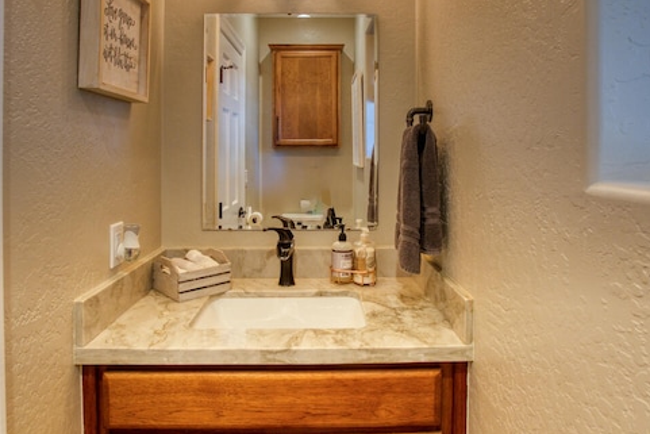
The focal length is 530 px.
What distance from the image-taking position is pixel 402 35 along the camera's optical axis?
6.40 feet

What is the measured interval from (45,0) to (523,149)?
3.21ft

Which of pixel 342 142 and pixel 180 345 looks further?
pixel 342 142

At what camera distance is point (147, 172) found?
1786mm

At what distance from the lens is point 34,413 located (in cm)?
108

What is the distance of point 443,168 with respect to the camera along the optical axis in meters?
1.53

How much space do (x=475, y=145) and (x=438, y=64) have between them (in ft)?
1.48

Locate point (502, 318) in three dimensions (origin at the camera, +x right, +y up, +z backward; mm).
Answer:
(356, -204, -1048)

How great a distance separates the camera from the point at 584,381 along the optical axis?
0.71 meters

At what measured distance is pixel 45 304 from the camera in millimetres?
1125

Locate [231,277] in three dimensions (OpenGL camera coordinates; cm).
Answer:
(-34, -22, -195)

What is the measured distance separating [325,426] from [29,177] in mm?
845

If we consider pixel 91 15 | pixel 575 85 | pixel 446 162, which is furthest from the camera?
pixel 446 162

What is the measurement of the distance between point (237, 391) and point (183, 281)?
0.51m

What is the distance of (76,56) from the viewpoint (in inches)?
48.6

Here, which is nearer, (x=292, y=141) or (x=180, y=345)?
(x=180, y=345)

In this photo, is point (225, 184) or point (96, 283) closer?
point (96, 283)

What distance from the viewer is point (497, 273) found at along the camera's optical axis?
107cm

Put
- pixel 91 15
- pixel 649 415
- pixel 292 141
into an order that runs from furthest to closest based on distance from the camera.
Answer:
pixel 292 141
pixel 91 15
pixel 649 415

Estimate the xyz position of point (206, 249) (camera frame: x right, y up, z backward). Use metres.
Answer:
(-0.42, -0.12, -1.93)

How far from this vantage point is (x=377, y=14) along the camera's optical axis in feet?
6.40

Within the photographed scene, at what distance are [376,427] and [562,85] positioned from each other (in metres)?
0.90

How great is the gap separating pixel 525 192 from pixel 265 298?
3.48ft
